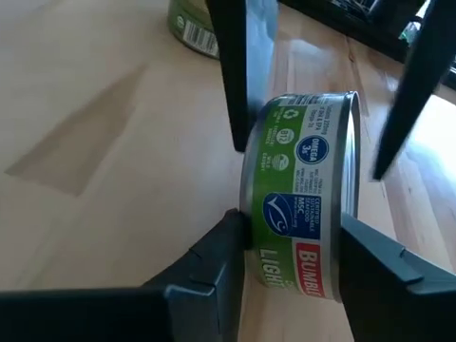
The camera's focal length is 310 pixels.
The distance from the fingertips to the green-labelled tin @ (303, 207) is 0.02 m.
